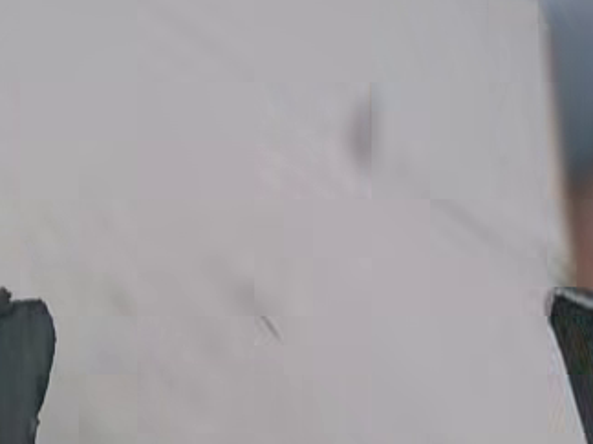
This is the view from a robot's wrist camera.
The surface at (35,338) sits nine centimetres from the camera.
Seen from the camera, the surface at (152,322) lies at a depth of eighteen centimetres.
Measured from the camera, the surface at (288,300) is twenty-two centimetres away.
